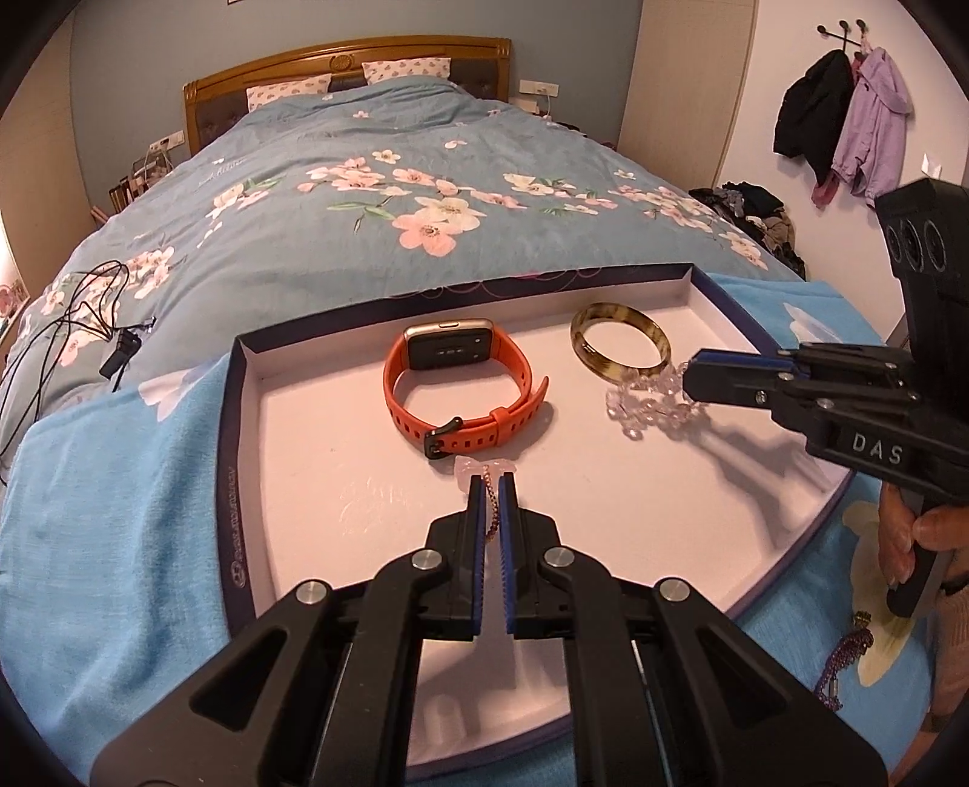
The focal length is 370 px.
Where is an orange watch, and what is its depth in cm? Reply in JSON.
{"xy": [435, 345], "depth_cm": 17.2}
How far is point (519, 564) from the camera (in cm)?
7.8
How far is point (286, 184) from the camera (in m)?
0.455
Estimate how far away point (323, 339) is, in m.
0.171
